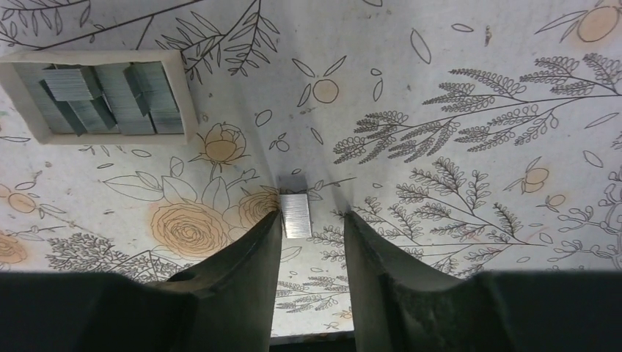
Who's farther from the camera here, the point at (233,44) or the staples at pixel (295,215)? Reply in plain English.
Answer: The staples at pixel (295,215) sits farther back.
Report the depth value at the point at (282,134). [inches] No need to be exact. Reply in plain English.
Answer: Approximately 5 in.
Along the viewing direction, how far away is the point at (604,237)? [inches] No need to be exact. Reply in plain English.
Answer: That's 6 in.
